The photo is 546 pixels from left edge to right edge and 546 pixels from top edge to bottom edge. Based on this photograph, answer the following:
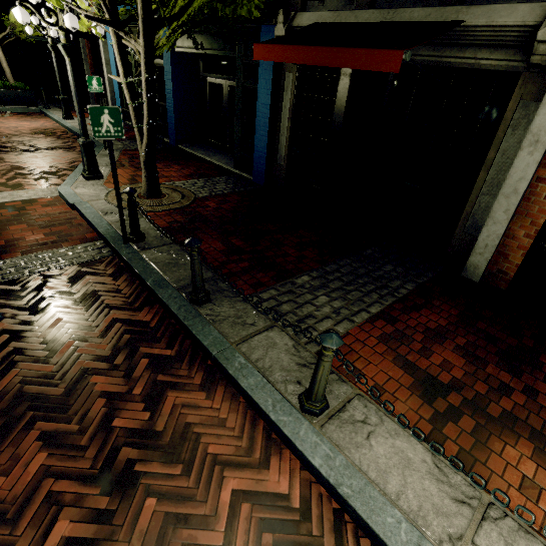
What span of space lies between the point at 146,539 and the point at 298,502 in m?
1.05

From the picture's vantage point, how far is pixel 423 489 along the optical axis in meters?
2.39

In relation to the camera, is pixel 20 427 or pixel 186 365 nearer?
pixel 20 427

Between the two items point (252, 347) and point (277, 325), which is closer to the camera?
point (252, 347)

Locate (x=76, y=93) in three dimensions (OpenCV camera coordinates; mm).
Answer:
(-4089, -3740, 6937)

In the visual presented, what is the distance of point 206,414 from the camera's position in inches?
116

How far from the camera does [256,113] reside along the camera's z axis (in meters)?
8.16

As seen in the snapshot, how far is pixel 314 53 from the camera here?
489 cm

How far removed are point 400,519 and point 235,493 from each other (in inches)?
47.1

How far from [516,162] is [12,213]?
8456 millimetres

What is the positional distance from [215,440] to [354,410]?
4.16 ft

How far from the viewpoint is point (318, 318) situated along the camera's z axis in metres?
4.07

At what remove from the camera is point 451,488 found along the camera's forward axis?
2.41 metres

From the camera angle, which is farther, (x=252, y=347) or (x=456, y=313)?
(x=456, y=313)

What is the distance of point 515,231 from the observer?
4.83 metres

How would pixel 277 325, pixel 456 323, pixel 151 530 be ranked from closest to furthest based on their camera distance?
1. pixel 151 530
2. pixel 277 325
3. pixel 456 323

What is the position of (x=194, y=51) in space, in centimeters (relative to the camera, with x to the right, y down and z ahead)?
(-229, -656, 970)

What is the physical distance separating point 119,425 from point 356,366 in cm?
234

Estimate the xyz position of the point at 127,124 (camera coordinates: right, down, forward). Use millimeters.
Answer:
(-6480, -6631, 14767)

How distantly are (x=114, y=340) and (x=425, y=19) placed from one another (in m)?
6.35

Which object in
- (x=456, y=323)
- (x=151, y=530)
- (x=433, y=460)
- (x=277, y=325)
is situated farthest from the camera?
(x=456, y=323)

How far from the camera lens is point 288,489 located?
246 cm

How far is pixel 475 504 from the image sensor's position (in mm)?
2326
